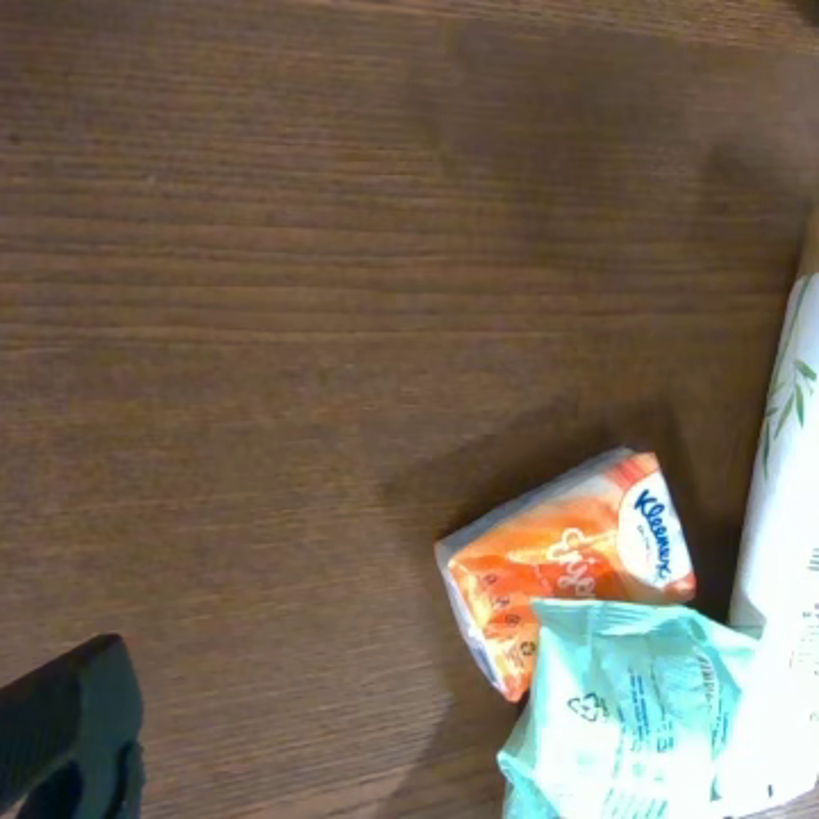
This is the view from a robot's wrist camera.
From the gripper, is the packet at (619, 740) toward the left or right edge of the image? Right
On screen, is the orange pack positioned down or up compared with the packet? Up
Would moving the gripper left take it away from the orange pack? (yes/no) Yes
